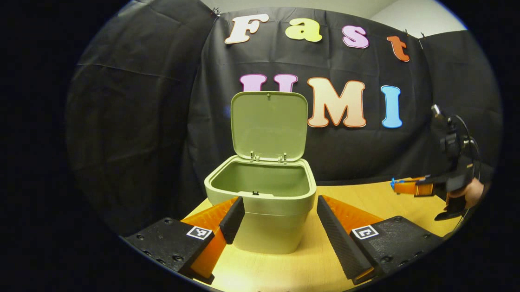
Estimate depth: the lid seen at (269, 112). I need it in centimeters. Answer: 33.5 centimeters
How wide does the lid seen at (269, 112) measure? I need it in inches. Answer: 7.1 inches
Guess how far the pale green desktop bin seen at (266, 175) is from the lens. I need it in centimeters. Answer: 37.0 centimeters
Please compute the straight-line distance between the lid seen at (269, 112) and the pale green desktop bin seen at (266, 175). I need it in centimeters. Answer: 18.9 centimeters
